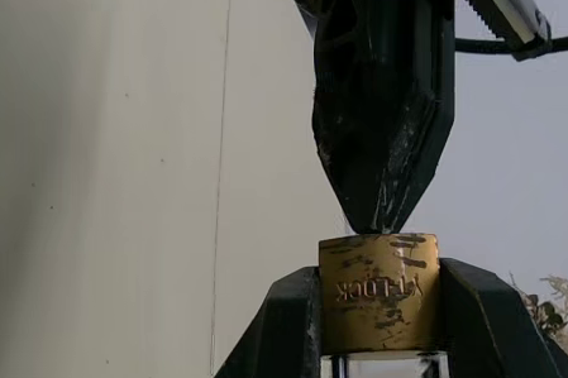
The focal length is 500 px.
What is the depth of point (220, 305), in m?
0.317
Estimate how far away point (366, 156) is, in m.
0.101
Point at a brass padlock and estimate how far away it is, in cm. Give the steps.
Location: (377, 277)
Endpoints: (377, 235), (382, 352)
Size in the image = sqrt((382 - 377)**2 + (352 - 235)**2) = 117 px
Real size ~ 2.1 cm
Depth = focal length * real size / size in the image = 500 * 2.1 / 117 = 9.0 cm
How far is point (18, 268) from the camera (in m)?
0.182
